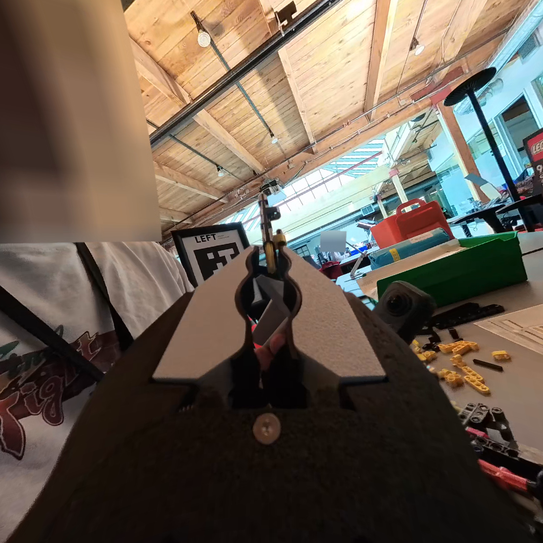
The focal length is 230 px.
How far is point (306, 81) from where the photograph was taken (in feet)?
11.19

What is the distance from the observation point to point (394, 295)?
0.23 m

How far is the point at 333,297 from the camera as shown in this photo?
0.300 ft

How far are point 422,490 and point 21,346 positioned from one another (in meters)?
0.28

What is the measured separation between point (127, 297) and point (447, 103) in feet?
11.00

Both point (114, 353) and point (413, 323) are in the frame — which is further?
point (114, 353)

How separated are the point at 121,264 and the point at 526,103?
23.159ft

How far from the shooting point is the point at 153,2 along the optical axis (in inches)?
75.89

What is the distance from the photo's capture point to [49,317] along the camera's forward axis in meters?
0.21

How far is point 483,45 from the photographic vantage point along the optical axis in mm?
3661

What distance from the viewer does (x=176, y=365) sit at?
0.07 meters

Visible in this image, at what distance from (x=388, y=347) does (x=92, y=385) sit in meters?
0.26

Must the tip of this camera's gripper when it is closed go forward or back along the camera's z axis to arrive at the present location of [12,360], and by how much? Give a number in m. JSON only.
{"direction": "forward", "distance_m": 0.029}

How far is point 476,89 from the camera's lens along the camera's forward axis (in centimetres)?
223.9

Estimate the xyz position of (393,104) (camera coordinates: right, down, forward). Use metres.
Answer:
(2.391, -3.265, 4.454)

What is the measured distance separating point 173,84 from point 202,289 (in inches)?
134.07

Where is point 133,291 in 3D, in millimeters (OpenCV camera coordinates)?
(-181, 26, 300)

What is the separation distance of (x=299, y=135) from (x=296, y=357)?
211.65 inches

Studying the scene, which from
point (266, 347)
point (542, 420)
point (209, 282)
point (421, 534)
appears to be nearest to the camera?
point (421, 534)

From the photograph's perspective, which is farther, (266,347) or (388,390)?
(266,347)

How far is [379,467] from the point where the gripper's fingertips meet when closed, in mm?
123

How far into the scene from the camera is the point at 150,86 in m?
2.55

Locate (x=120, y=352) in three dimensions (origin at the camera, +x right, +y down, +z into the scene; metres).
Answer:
(-0.166, 0.089, 0.251)

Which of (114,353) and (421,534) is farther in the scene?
(114,353)

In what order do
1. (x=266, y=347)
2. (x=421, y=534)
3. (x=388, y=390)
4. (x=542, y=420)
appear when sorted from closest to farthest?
(x=421, y=534)
(x=388, y=390)
(x=266, y=347)
(x=542, y=420)

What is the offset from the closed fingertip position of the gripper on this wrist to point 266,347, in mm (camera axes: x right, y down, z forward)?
(-3, 72, 19)

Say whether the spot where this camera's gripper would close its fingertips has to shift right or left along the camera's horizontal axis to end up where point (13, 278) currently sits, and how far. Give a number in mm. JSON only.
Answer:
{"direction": "left", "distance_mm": 236}
